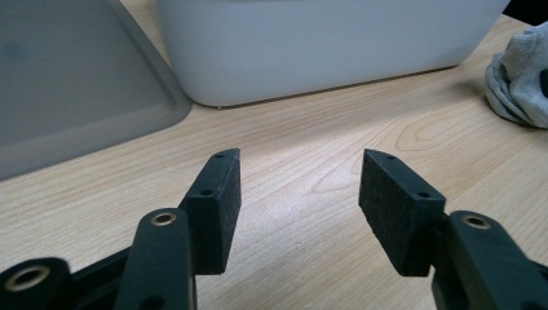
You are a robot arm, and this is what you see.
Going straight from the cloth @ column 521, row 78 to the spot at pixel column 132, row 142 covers 11.5 inches.
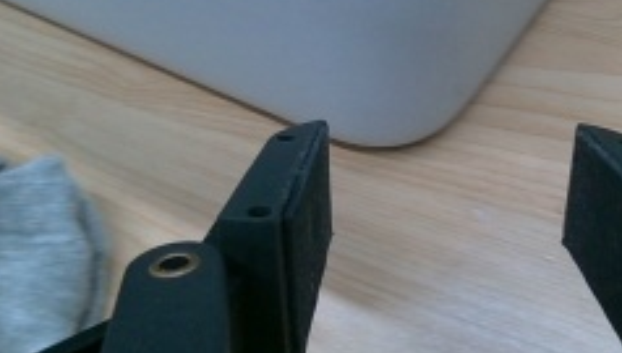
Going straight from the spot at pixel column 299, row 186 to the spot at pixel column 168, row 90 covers 5.5 inches.
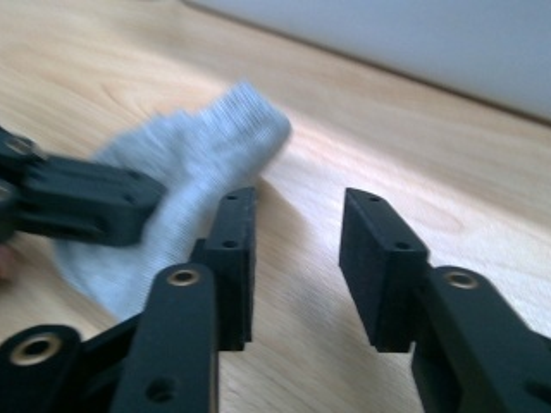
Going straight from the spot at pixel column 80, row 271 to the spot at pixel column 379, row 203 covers 3.7 inches.
